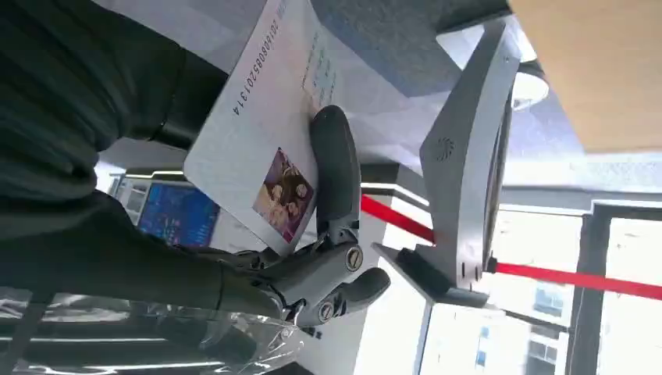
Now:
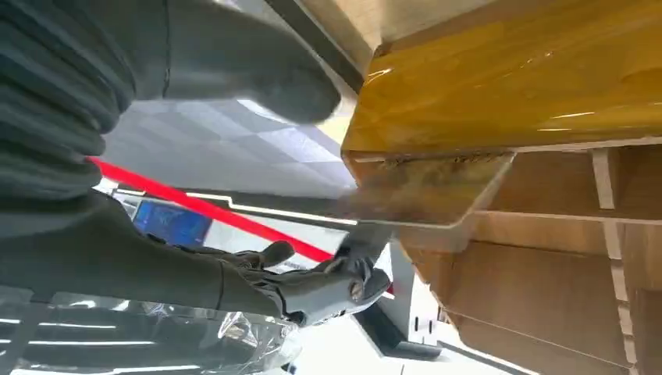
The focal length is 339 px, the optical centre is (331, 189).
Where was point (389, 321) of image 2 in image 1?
[433, 269]
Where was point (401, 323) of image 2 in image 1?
[447, 269]
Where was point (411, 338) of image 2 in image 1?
[460, 285]
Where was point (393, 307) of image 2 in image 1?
[436, 255]
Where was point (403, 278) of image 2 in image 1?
[445, 223]
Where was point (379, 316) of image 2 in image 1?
[421, 264]
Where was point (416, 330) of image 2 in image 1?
[463, 276]
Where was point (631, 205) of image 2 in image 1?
out of view
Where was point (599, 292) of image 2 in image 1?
out of view
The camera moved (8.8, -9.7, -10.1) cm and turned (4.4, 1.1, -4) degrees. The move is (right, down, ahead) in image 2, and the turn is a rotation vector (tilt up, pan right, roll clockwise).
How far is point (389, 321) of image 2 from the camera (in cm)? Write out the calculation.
Match in image 1: (433, 269)
Lens distortion: small
With the camera's turn undone = (433, 269) rotated by (-4.4, -1.1, 4) degrees = (421, 303)
Shift in x = 421 - 389 = 32 px
Pixels from centre = 421 - 331 = 90 px
Depth = (focal length × move right - pixels from centre × move ahead) / shift = (339 × 8.8 - 90 × (-10.1)) / 32 = (2983.2 - (-909)) / 32 = 3892.2 / 32 = 121.6 cm
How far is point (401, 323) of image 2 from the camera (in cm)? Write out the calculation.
Match in image 1: (447, 269)
Lens distortion: small
With the camera's turn undone = (447, 269) rotated by (-4.4, -1.1, 4) degrees = (435, 304)
Shift in x = 435 - 401 = 34 px
Pixels from centre = 435 - 331 = 104 px
Depth = (focal length × move right - pixels from centre × move ahead) / shift = (339 × 8.8 - 104 × (-10.1)) / 34 = (2983.2 - (-1050.4)) / 34 = 4033.6 / 34 = 118.6 cm
